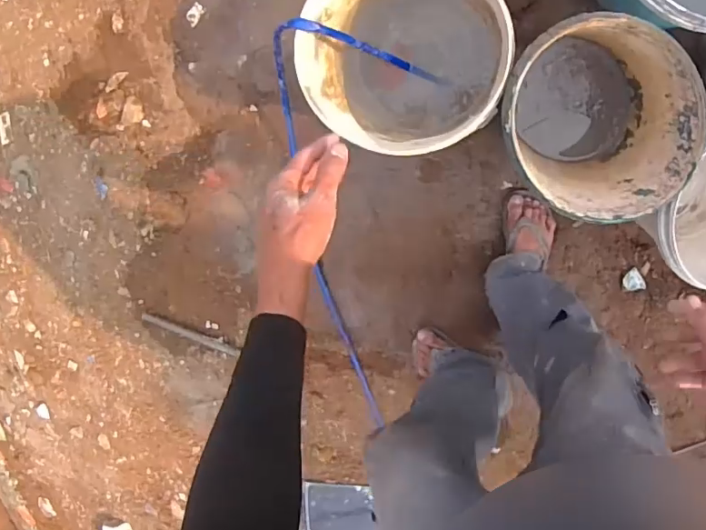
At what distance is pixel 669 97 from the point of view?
76.8 centimetres

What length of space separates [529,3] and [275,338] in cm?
83.1

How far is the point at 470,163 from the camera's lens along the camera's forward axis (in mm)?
1094

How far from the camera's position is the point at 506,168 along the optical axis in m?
1.075

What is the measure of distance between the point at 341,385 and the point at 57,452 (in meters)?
0.982

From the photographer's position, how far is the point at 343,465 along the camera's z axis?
1.348 meters

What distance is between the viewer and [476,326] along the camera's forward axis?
1150 millimetres

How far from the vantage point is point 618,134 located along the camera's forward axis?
0.981m

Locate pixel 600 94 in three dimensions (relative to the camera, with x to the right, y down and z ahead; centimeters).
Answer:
(47.2, -33.7, 97.6)

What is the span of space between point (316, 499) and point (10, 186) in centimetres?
114.7

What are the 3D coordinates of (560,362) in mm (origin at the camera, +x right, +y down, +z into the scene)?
(320, 153, 819)

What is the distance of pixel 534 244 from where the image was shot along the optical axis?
1070mm

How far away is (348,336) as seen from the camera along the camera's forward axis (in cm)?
123.4

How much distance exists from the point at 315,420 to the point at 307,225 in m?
0.964

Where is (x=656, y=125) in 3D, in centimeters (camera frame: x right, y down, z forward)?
(51.4, -24.5, 83.7)

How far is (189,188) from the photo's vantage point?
1.207 m
